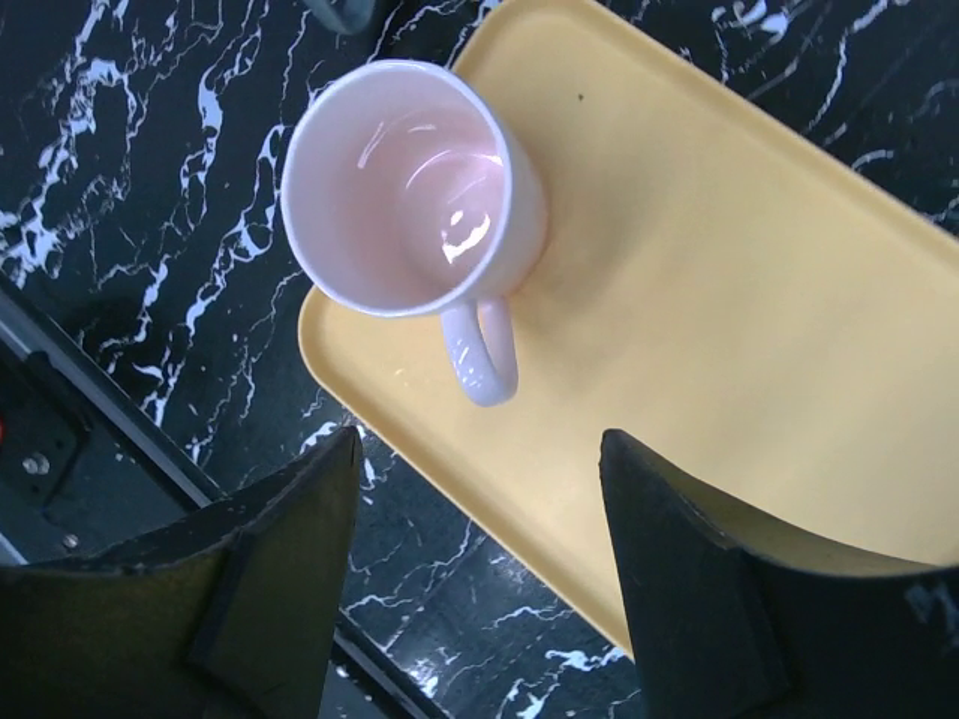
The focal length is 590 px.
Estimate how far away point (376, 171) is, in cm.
24.5
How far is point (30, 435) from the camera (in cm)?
37.6
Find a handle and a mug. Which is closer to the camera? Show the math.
Handle: at (481, 351), depth ≈ 21.0 cm
Mug: at (414, 202), depth ≈ 28.7 cm
Comparison: 21.0 < 28.7
Closer to the camera: handle
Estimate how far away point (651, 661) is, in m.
0.102
